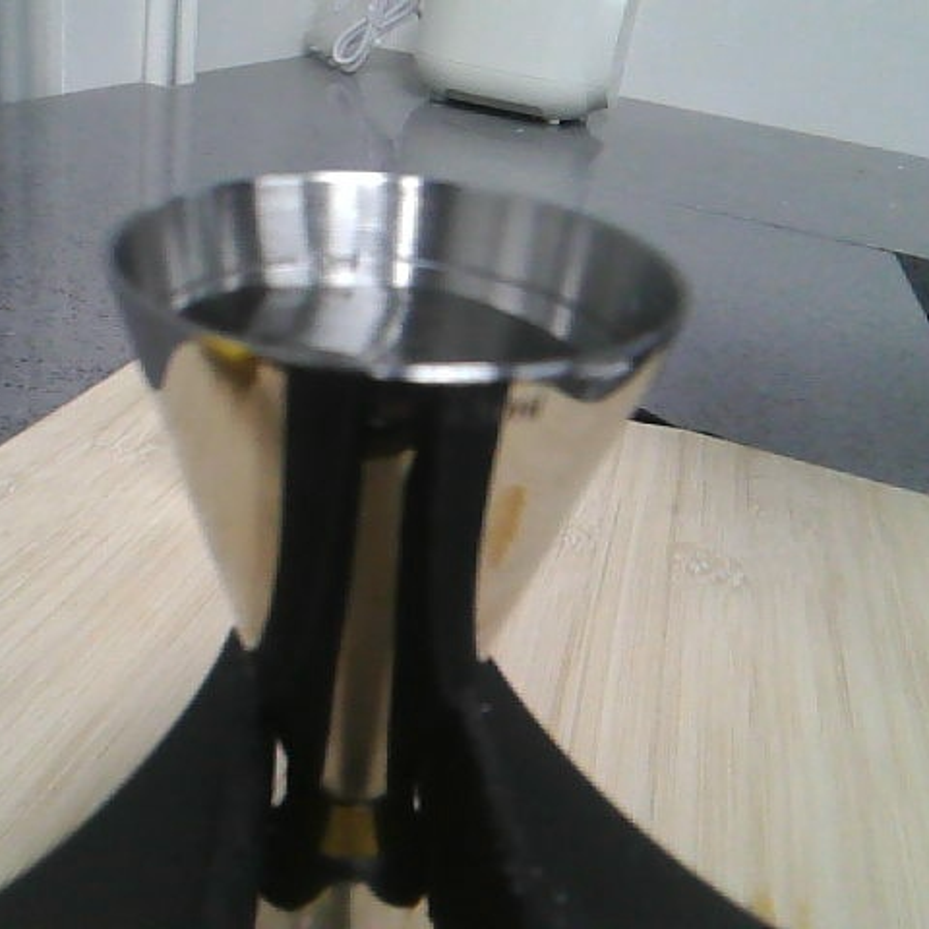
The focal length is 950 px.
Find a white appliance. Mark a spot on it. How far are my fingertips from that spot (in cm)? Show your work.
Where the fingertips would meet: at (353, 697), depth: about 11.6 cm
White appliance: at (542, 59), depth: about 93.2 cm
Ahead = object depth - fingertip depth = 93.2 - 11.6 = 81.6 cm
Right of the fingertips: about 18.1 cm
Down from the fingertips: about -38.9 cm
Straight-line distance = sqrt(ahead^2 + right^2 + down^2) = sqrt(81.6^2 + 18.1^2 + (-38.9)^2) = 92.2 cm
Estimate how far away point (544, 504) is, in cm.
7.3
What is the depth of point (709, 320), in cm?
50.4
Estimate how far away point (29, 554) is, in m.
0.221
